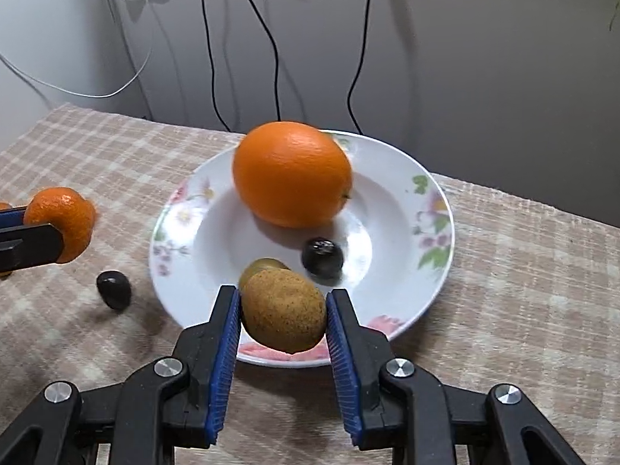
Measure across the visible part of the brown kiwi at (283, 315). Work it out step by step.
True size ≈ 2.7 cm
Edge pixels: (283, 268), (283, 351)
Apparent size = 351 - 268 = 83 px
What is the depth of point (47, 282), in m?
0.239
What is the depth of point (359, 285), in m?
0.200
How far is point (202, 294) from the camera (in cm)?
19.5
